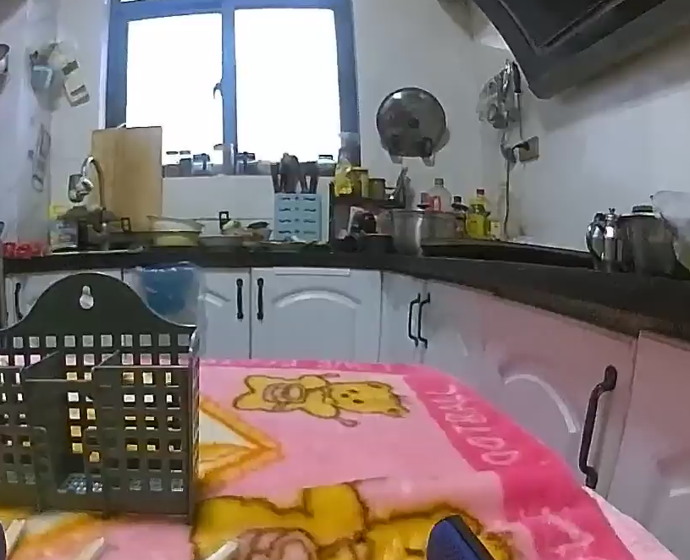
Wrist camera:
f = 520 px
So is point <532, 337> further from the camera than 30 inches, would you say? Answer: No.
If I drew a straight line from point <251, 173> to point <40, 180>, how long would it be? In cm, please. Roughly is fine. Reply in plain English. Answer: The actual distance between point <251, 173> and point <40, 180> is close to 91 centimetres.
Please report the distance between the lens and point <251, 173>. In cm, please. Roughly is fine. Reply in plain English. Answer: The camera is separated from point <251, 173> by 217 centimetres.
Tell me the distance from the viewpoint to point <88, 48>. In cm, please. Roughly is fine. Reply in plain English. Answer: The camera sees point <88, 48> at a depth of 202 centimetres.
